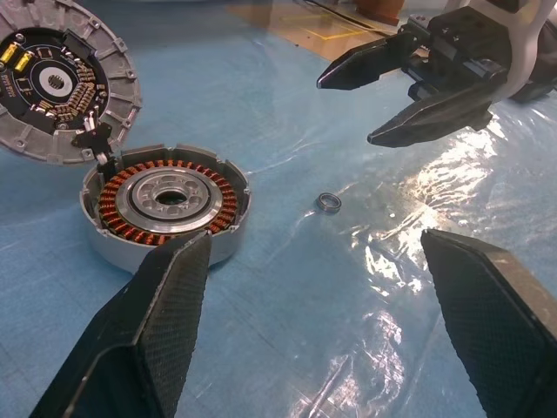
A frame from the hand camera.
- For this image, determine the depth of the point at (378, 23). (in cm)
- About 92.7 cm from the camera.
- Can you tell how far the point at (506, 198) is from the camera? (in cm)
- That's 35.2 cm.
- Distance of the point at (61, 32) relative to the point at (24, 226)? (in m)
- About 0.114 m, straight-line.
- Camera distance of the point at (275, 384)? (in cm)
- The point at (275, 384) sits about 16.5 cm away.
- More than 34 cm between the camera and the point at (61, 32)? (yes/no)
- No.
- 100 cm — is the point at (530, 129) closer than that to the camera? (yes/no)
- Yes.
